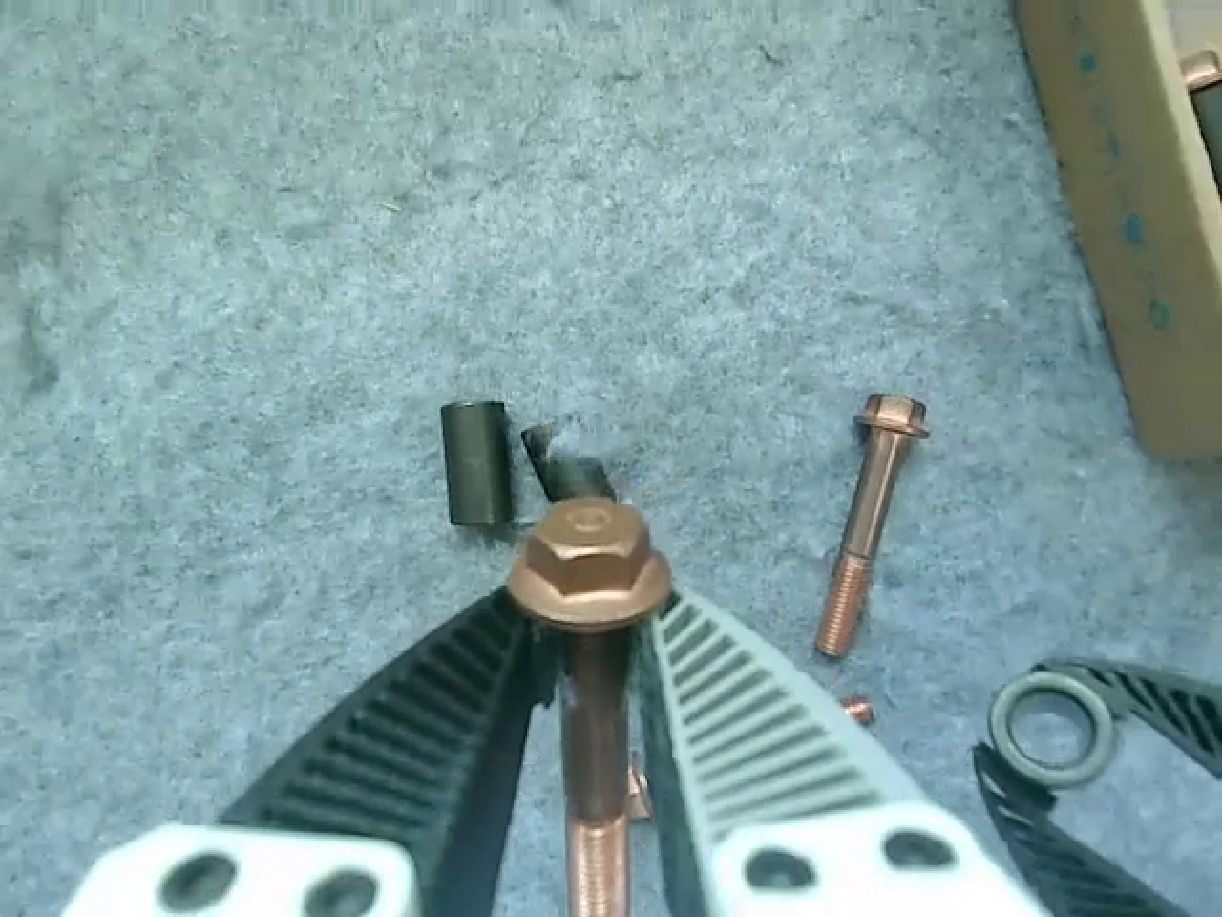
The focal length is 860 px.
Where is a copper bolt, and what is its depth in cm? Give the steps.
Pixel: (892, 419)
Endpoints: (821, 620), (902, 398)
Apparent size = √((902 - 821)² + (620 - 398)²) = 236 px
Physical size ≈ 6.6 cm
Distance from the camera = focal length × physical size / apparent size = 860 × 6.6 / 236 = 24.1 cm
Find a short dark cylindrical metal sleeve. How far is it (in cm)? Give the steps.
Pixel: (472, 425)
Endpoints: (472, 402), (483, 526)
Apparent size = √((483 - 472)² + (526 - 402)²) = 124 px
Physical size ≈ 3.4 cm
Distance from the camera = focal length × physical size / apparent size = 860 × 3.4 / 124 = 23.6 cm
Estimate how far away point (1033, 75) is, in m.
0.24
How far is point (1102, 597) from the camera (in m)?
0.24
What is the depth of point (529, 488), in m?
0.25
